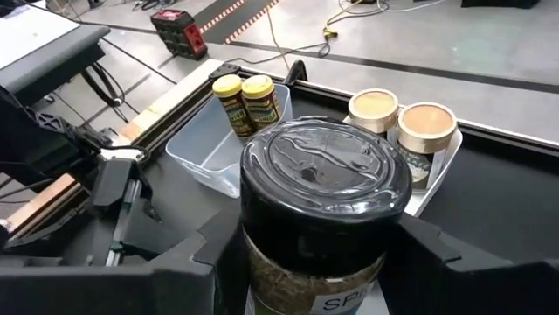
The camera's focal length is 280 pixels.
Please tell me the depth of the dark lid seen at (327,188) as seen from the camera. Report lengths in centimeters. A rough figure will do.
7 cm
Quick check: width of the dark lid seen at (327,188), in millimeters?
41 mm
